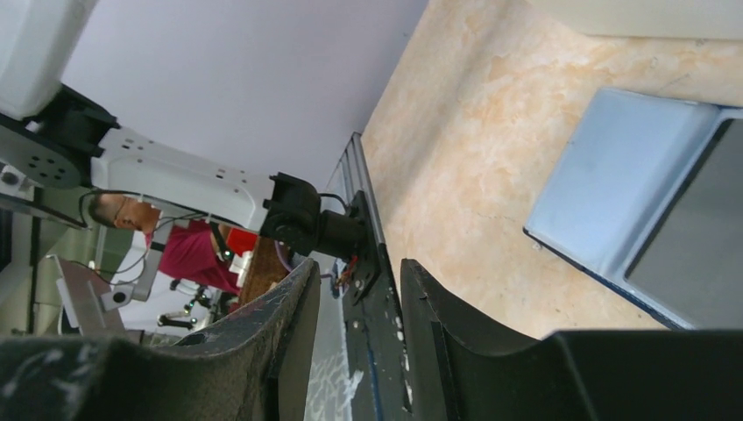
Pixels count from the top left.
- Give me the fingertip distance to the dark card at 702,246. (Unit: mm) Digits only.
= 147
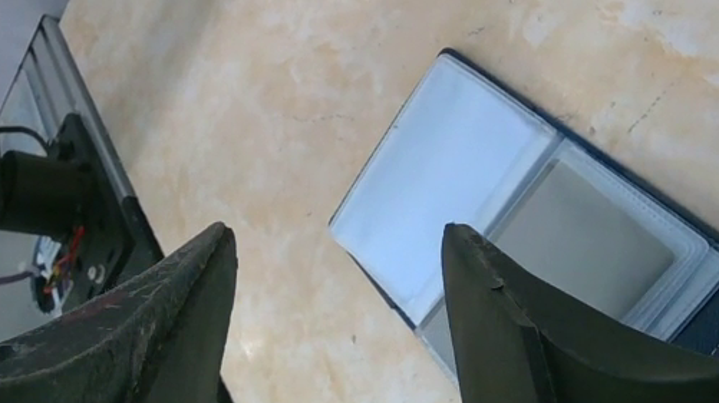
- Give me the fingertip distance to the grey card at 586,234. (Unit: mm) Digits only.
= 99
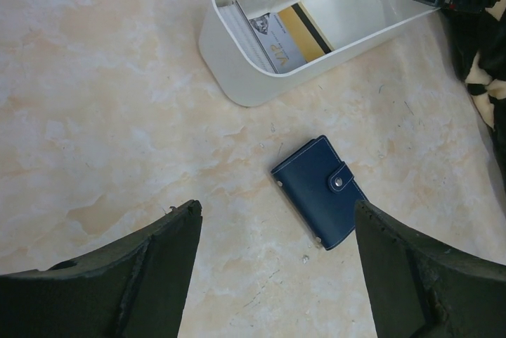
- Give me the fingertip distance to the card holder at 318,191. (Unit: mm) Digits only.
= 179
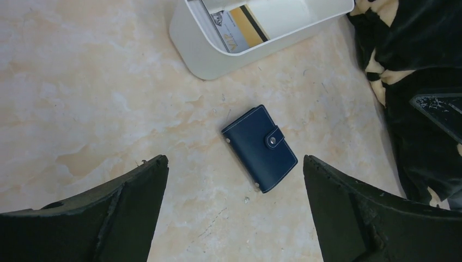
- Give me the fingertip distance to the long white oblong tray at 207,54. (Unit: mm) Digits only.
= 161
